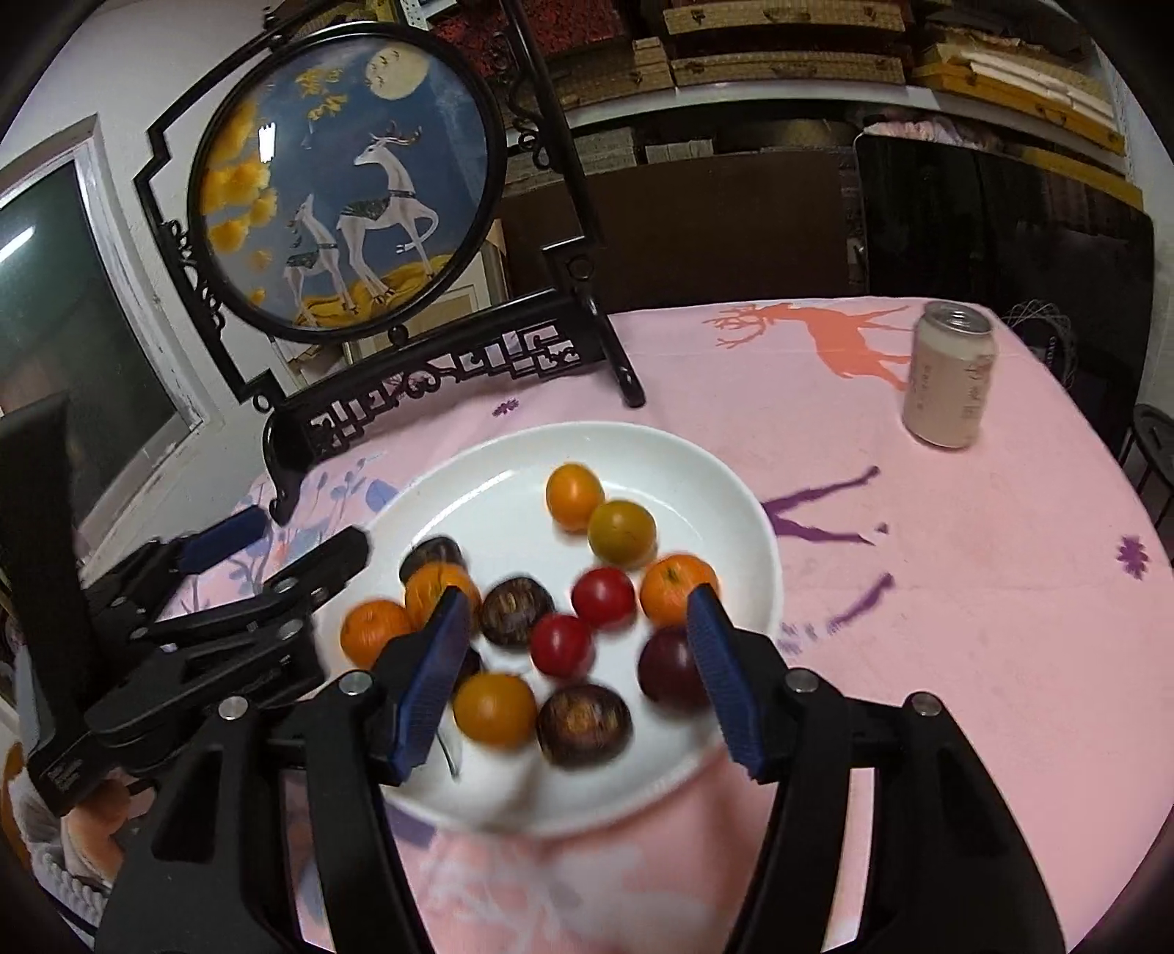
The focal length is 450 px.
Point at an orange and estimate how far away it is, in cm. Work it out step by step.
Location: (666, 584)
Endpoints: (645, 612), (707, 563)
Span in the image = sqrt((707 - 645)^2 + (612 - 563)^2) = 79 px
Physical span ≈ 3.6 cm
Depth = focal length * physical span / span in the image = 450 * 3.6 / 79 = 20.5 cm
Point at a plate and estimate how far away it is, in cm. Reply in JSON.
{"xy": [486, 498], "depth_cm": 30.8}
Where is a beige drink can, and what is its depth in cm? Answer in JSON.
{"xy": [955, 349], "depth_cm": 19.6}
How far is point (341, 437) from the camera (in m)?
0.43
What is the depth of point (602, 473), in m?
0.29
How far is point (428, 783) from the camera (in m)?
0.16
